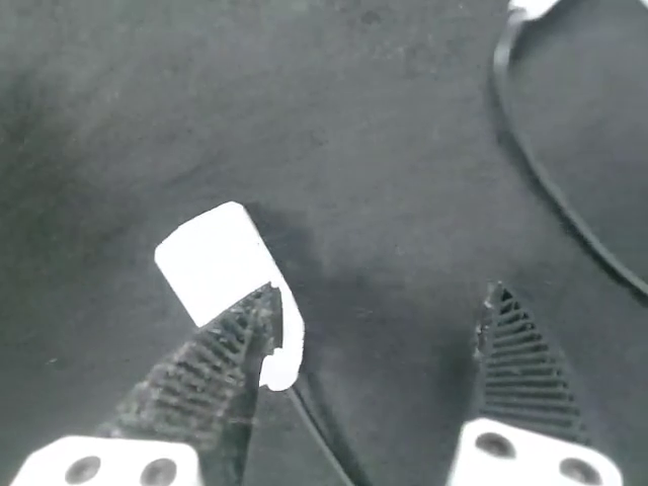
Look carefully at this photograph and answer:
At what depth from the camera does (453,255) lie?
15.5 centimetres

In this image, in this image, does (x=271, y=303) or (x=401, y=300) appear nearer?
(x=271, y=303)

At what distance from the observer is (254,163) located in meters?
0.151

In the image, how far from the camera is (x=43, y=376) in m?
0.158

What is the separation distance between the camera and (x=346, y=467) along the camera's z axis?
0.530 feet

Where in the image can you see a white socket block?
[218, 263]

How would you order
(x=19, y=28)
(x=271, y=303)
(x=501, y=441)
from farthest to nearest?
(x=19, y=28) > (x=271, y=303) > (x=501, y=441)

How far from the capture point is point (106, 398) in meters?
0.159

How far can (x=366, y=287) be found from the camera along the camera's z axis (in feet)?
0.510

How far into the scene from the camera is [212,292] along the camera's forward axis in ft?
0.491

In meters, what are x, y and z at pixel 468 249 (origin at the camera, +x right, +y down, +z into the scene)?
(0.051, 0.005, 0.155)

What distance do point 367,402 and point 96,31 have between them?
0.150 meters

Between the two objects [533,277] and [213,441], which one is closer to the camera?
[213,441]

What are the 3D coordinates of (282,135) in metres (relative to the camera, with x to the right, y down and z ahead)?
(-0.011, -0.033, 0.150)

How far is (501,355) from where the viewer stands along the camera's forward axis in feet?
0.331

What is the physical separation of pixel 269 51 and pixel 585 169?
110 mm

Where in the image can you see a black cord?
(541,177)

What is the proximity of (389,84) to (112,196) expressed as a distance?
97mm

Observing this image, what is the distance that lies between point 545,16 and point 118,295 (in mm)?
165
